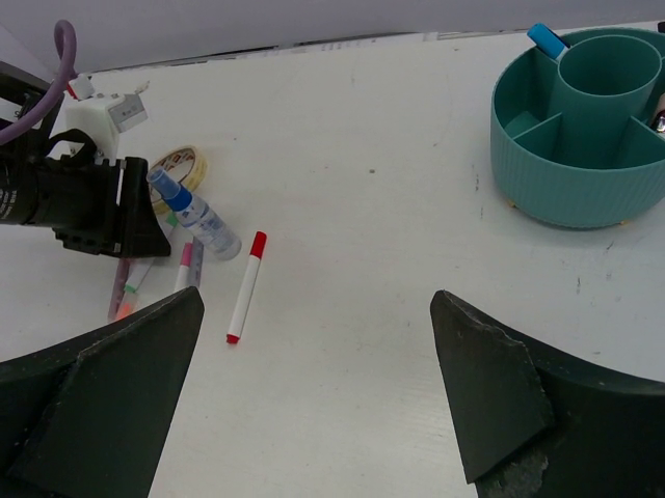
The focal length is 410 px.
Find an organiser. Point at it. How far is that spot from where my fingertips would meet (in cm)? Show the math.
Where the fingertips would meet: pixel (315, 300), depth ≈ 14.9 cm
Organiser: pixel (578, 158), depth ≈ 32.0 cm
Ahead = object depth − fingertip depth = 32.0 − 14.9 = 17.1 cm
Right of the fingertips ≈ 20.1 cm
Down from the fingertips ≈ -9.4 cm
Total distance = √(ahead² + right² + down²) = √(17.1² + 20.1² + (-9.4)²) = 28.0 cm
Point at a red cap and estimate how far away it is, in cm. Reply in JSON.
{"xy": [260, 239], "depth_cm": 44.1}
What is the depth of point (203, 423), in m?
0.364
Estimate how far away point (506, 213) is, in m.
0.379
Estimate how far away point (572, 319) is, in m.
0.319
